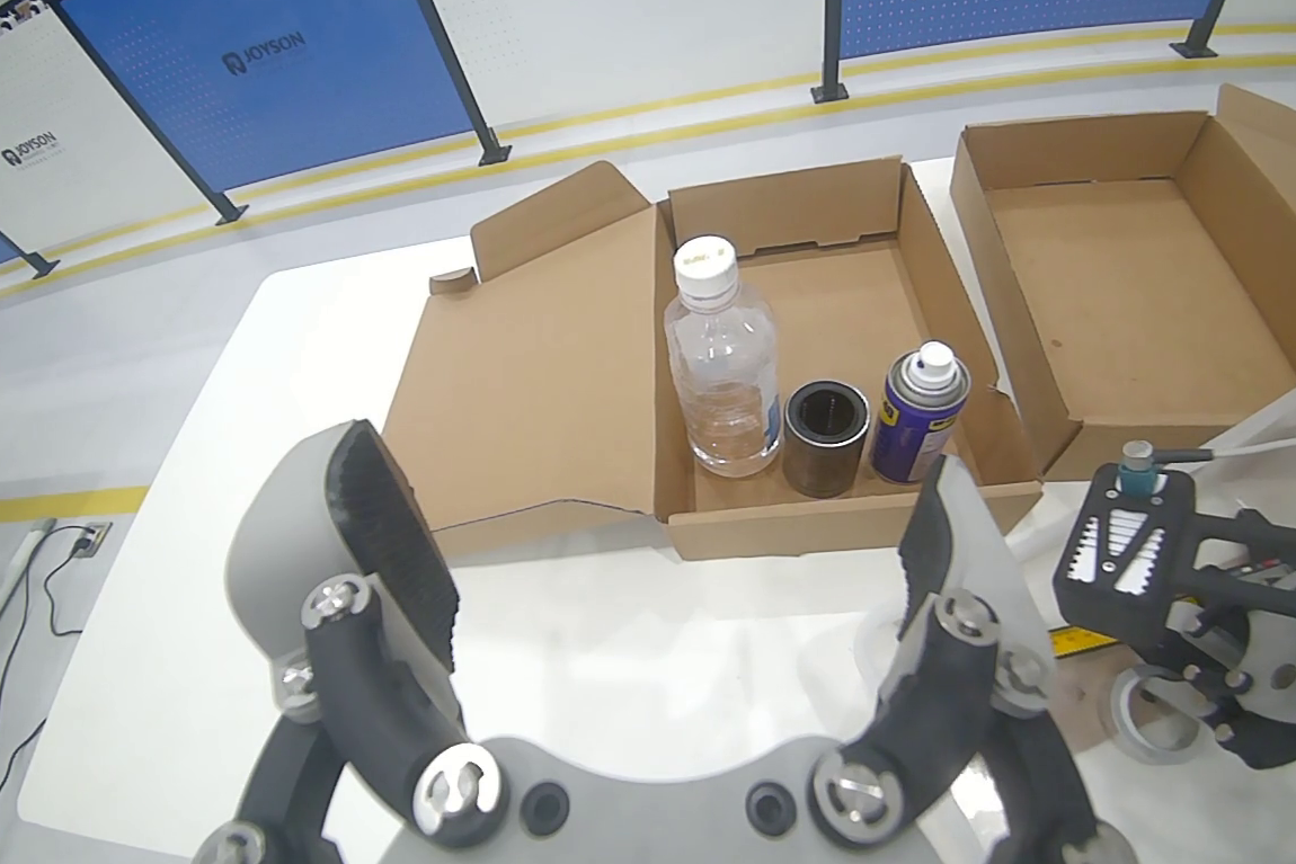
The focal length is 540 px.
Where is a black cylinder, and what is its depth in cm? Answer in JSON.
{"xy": [826, 435], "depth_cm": 31.8}
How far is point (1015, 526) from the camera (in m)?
0.315
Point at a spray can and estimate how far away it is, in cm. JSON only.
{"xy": [920, 412], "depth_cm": 29.5}
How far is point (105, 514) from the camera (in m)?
1.601
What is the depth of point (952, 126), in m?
1.924
